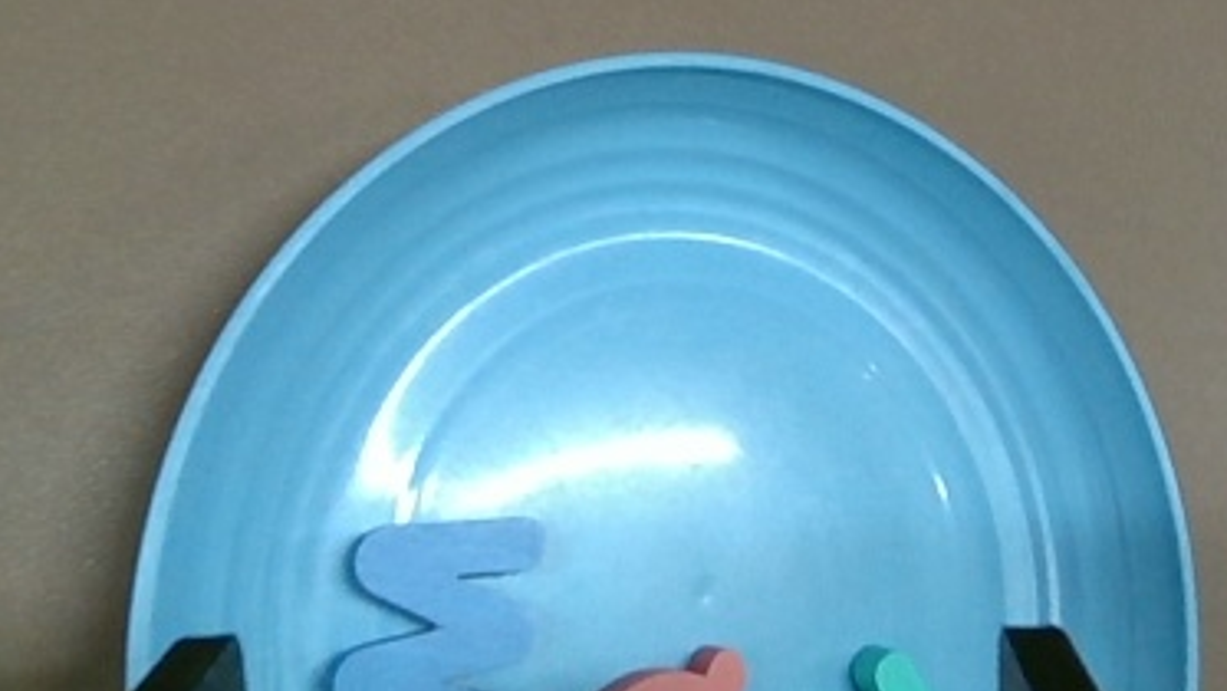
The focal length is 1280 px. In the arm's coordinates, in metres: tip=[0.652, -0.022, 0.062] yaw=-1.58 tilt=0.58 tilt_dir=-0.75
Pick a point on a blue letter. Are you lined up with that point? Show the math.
Blue letter: pixel (399, 686)
Going straight down, the gripper lands at: (502, 629)
Gap right in the picture ≈ -0.017 m
Gap up in the picture ≈ -0.008 m
Picture right, in the arm's axes = (cos(yaw), sin(yaw)) = (cos(-1.58), sin(-1.58)) = (-0.009, -1.000)
Picture up, in the arm's axes = (-sin(yaw), cos(yaw)) = (1.000, -0.009)
Move = gap right × picture right + gap up × picture up = -0.017 × (-0.009, -1.000) + (-0.008) × (1.000, -0.009) = (-0.008, 0.017) m
Goal = tip + move = (0.652, -0.022) + (-0.008, 0.017) = (0.644, -0.005) m
Length of the move = √((-0.008)² + 0.017²) = 0.019 m
Lined up (within 0.02 m)? 0.019 < 0.02, so yes
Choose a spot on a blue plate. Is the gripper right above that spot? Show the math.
Blue plate: pixel (699, 317)
Going straight down, the gripper lands at: (502, 629)
Gap right in the picture ≈ 0.038 m
Gap up in the picture ≈ 0.057 m
Picture right, in the arm's axes = (cos(yaw), sin(yaw)) = (cos(-1.58), sin(-1.58)) = (-0.009, -1.000)
Picture up, in the arm's axes = (-sin(yaw), cos(yaw)) = (1.000, -0.009)
Move = gap right × picture right + gap up × picture up = 0.038 × (-0.009, -1.000) + 0.057 × (1.000, -0.009) = (0.057, -0.039) m
Goal = tip + move = (0.652, -0.022) + (0.057, -0.039) = (0.709, -0.061) m
Length of the move = √(0.057² + (-0.039)²) = 0.069 m
Lined up (within 0.02 m)? 0.069 ≥ 0.02, so no
